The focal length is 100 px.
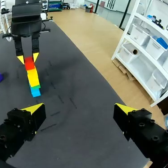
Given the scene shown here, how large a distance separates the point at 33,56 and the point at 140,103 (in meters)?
1.46

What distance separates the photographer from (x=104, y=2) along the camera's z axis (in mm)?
2423

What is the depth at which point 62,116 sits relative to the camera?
0.995 ft

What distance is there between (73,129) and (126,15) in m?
3.34

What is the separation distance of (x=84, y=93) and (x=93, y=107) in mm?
65

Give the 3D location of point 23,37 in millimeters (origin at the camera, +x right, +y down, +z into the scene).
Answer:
(-411, -296, 492)

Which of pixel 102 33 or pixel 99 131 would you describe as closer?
pixel 99 131

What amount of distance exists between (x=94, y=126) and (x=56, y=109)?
143 millimetres

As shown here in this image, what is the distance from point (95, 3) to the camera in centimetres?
270.1

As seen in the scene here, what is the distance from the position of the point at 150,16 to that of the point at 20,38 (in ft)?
5.14

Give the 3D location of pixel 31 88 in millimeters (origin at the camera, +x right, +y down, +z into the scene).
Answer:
(-176, 20, 285)

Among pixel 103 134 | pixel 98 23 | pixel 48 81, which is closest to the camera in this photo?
pixel 103 134

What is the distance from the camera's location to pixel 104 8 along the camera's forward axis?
8.702 feet

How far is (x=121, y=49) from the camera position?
140.2cm

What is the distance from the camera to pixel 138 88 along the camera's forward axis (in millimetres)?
1389

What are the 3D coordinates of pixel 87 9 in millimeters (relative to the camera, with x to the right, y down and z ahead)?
(132, -2846, 2855)

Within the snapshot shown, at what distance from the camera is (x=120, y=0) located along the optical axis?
1997 millimetres

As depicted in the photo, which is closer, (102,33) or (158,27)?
(158,27)

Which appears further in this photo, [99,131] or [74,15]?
[74,15]

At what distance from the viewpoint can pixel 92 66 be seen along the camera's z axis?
1.499ft

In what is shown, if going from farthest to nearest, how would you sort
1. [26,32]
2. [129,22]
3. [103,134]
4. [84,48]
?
[84,48], [129,22], [103,134], [26,32]

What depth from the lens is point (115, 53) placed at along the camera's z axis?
1545mm

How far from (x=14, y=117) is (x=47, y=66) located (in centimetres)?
37.6
